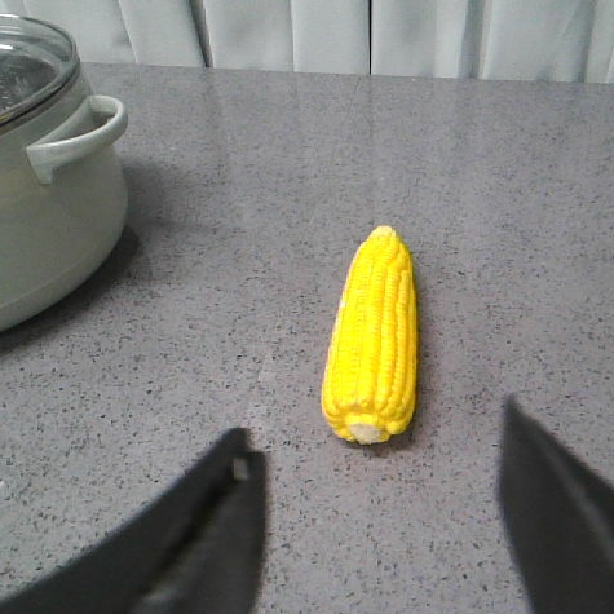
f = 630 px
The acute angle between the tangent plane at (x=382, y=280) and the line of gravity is 84°.
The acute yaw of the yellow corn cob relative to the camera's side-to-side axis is 83°.
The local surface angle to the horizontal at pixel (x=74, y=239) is 90°.
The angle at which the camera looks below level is 42°.
